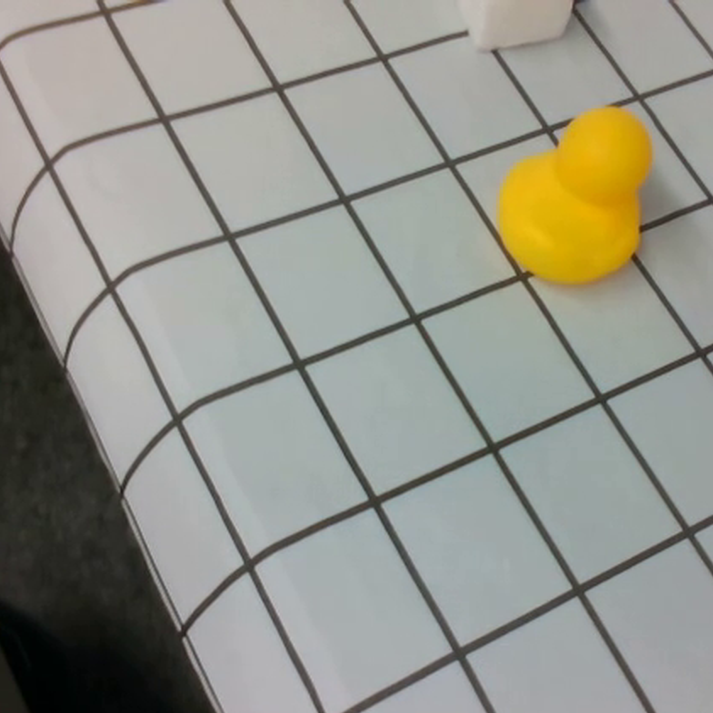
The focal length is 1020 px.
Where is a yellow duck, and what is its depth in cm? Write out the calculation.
Location: (568, 202)
Edges: (558, 282), (587, 112)
Span in pixels = sqrt((587 - 558)^2 + (282 - 112)^2) = 172 px
True span: about 6.4 cm
Distance = focal length * true span / span in pixels = 1020 * 6.4 / 172 = 38.0 cm
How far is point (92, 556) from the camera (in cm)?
114.9
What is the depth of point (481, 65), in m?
0.45
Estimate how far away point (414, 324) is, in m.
0.38
